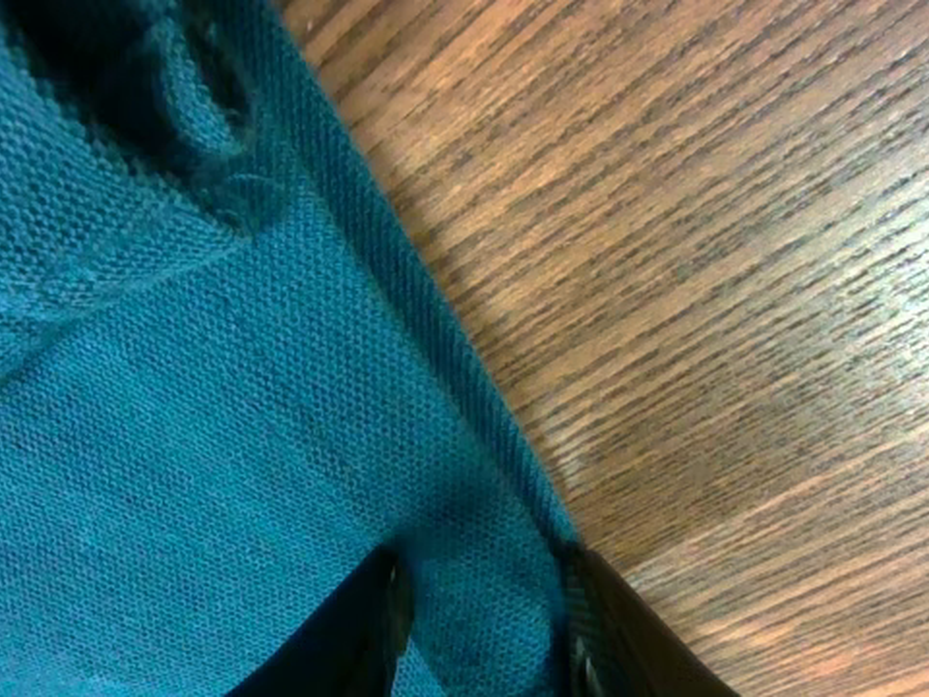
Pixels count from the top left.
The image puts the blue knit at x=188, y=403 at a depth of 9 cm.
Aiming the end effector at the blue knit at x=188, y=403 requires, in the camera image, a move up.
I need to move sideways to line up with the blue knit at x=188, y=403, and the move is 4 cm to the left.
